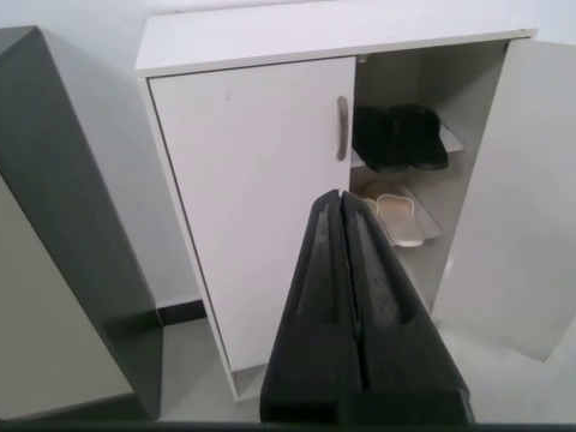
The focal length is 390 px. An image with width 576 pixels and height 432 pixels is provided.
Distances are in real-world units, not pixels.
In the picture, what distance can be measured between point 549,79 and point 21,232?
82.1cm

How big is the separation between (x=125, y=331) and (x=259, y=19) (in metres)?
0.677

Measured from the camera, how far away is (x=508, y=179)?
0.699 m

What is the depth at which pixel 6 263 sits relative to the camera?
0.599 m

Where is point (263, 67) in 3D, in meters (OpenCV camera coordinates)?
(-0.031, -0.189, 0.505)

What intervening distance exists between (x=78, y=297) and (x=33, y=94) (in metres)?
0.329

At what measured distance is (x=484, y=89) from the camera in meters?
0.665

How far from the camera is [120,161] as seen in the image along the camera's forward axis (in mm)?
861

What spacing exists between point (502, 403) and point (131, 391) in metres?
0.900

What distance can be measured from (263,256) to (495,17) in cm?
55.3

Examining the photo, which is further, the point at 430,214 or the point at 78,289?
the point at 430,214

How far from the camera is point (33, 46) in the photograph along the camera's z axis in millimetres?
648

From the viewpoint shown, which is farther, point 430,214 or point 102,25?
point 430,214

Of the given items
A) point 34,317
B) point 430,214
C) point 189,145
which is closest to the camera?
point 189,145

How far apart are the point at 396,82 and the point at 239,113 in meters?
0.492

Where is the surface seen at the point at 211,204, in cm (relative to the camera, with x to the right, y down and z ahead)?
(-11.6, -1.7, 61.1)

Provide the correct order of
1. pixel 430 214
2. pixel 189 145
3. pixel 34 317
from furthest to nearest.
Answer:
1. pixel 430 214
2. pixel 34 317
3. pixel 189 145

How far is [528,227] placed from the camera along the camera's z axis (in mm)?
726

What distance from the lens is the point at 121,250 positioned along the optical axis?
0.936 meters

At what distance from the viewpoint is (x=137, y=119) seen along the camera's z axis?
31.82 inches

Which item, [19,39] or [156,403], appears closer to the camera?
[19,39]

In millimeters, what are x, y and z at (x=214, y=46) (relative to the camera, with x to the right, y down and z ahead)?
(-98, -228, 536)

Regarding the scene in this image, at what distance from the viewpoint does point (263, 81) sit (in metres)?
0.515
